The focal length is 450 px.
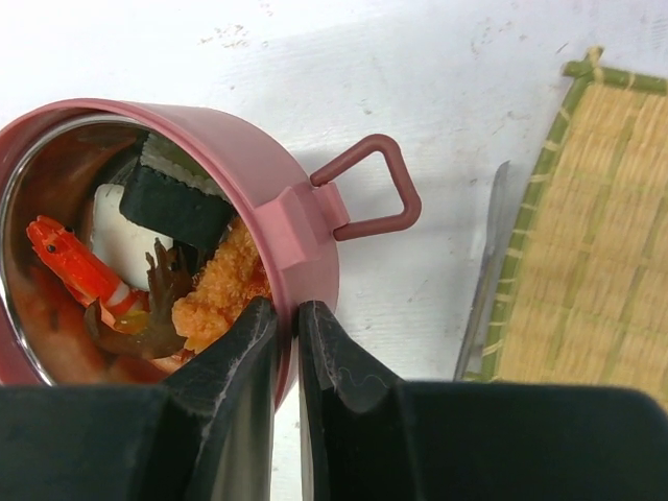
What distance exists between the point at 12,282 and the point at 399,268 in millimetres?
234

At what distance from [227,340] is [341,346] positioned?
26 millimetres

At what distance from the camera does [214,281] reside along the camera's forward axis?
17.6 centimetres

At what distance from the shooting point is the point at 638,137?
287 mm

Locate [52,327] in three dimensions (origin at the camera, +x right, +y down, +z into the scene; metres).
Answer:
(-0.130, 0.036, 0.198)

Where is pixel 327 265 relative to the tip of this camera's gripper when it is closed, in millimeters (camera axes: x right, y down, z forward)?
(13, -12, 29)

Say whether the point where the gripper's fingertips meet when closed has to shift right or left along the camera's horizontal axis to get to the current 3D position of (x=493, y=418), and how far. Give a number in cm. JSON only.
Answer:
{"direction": "right", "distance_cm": 2.7}

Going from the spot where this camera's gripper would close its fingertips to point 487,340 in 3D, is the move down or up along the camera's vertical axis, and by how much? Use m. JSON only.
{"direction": "down", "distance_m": 0.041}

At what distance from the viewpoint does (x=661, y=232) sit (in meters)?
0.292

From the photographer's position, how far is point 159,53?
0.343m

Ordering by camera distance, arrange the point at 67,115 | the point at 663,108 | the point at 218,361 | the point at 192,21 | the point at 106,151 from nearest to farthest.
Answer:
1. the point at 218,361
2. the point at 67,115
3. the point at 106,151
4. the point at 663,108
5. the point at 192,21

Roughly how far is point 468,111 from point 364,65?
0.078 metres

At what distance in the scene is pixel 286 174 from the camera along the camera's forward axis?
175 millimetres

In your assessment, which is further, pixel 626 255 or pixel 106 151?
pixel 626 255

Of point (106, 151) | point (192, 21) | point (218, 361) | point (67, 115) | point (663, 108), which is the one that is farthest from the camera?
point (192, 21)

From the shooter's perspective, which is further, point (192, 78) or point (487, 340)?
point (192, 78)

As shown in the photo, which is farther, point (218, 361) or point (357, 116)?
point (357, 116)

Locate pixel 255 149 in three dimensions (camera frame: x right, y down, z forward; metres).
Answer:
(-0.029, -0.037, 0.167)

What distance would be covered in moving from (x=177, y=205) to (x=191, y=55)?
223 mm

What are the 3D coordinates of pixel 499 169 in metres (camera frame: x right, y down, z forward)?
(0.108, -0.053, 0.307)

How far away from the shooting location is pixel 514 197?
0.306m

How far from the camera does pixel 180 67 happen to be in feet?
1.120

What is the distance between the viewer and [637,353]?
300 millimetres

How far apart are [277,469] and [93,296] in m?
0.238

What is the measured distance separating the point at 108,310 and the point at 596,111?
293mm

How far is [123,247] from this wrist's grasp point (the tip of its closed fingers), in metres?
0.088

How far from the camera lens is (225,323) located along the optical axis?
17.7 centimetres
